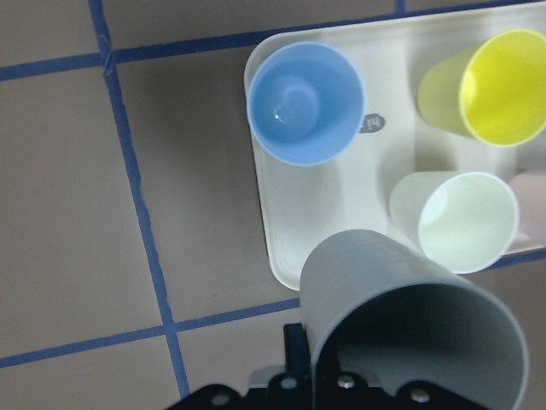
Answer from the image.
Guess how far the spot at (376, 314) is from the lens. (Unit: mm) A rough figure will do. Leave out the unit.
231
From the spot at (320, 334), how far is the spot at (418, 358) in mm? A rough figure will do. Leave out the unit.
91
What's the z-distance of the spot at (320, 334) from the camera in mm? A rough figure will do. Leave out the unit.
133
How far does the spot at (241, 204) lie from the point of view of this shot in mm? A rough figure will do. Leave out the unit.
342
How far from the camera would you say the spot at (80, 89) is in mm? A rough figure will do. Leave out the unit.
305
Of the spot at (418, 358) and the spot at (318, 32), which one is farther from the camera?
spot at (318, 32)
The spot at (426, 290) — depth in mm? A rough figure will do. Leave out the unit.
200
